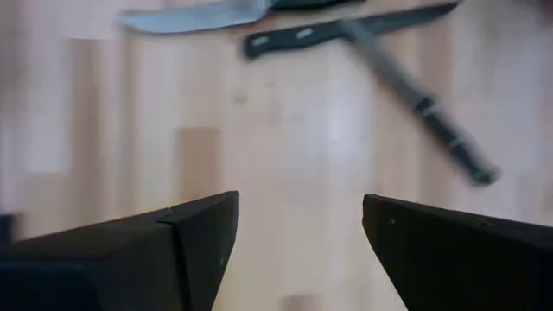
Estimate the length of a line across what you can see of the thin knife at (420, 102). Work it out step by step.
True size ~ 20.8 cm
Edge pixels: (348, 20), (491, 183)
Apparent size = sqrt((491 - 348)**2 + (183 - 20)**2) = 217 px
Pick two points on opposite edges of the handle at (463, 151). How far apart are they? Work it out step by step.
True size ~ 10.7 cm
Edge pixels: (420, 102), (491, 183)
Apparent size = sqrt((491 - 420)**2 + (183 - 102)**2) = 108 px
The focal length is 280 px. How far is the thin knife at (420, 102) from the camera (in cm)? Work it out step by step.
Distance = focal length * true size / apparent size = 280 * 20.8 / 217 = 26.8 cm
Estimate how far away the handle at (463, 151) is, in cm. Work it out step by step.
Distance = focal length * true size / apparent size = 280 * 10.7 / 108 = 27.7 cm
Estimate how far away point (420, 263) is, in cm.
7.4
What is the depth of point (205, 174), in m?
0.242
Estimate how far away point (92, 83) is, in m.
0.232
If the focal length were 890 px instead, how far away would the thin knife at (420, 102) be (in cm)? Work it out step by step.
Distance = focal length * true size / apparent size = 890 * 20.8 / 217 = 85.3 cm
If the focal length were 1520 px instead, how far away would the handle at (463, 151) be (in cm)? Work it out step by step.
Distance = focal length * true size / apparent size = 1520 * 10.7 / 108 = 150.6 cm
